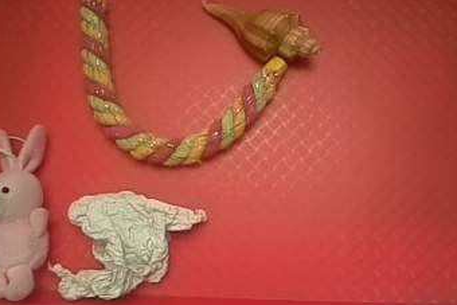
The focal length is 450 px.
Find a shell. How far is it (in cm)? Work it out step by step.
Location: (265, 30)
Opposite edges: (255, 57), (262, 9)
Size in the image = √((262 - 255)² + (57 - 9)²) = 49 px
Real size ≈ 2.9 cm
Depth = focal length × real size / size in the image = 450 × 2.9 / 49 = 26.6 cm
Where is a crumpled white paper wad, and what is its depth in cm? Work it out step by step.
Location: (125, 242)
Opposite edges: (112, 299), (140, 195)
Size in the image = √((140 - 112)² + (299 - 195)²) = 108 px
Real size ≈ 6.3 cm
Depth = focal length × real size / size in the image = 450 × 6.3 / 108 = 26.2 cm
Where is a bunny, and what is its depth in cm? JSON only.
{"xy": [11, 216], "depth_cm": 26.2}
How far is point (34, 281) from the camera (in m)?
0.27
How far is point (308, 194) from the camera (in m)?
0.29
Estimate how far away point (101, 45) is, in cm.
28.9
